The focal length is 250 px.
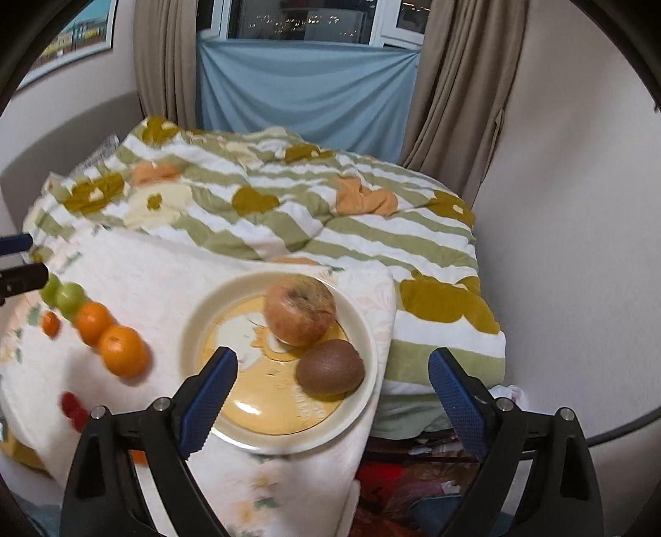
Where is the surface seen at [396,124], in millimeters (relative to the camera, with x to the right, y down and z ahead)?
(358, -864, 1162)

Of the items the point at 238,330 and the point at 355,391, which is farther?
the point at 238,330

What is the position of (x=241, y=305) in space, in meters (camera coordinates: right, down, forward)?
(-0.104, 0.027, 0.283)

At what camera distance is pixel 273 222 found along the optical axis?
59.6 centimetres

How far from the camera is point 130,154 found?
2.600ft

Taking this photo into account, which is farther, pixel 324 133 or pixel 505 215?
pixel 324 133

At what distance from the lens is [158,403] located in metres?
0.06

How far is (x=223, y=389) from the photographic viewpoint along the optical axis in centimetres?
9.1

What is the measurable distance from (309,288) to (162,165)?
93.7cm

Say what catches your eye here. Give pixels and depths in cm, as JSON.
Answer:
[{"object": "brown kiwi", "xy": [331, 368], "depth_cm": 21.3}, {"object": "cream plate", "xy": [207, 306], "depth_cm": 25.3}, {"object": "yellow-red apple", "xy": [300, 316], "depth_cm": 21.9}]

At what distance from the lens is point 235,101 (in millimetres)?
1177

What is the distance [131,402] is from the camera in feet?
0.62

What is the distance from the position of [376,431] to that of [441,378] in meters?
0.55

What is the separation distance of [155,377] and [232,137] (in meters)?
1.25

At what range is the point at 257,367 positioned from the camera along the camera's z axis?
24.1 centimetres

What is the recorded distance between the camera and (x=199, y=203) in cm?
69.6

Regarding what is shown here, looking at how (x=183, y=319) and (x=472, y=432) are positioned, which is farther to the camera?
(x=183, y=319)

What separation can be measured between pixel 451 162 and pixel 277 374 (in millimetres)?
1306
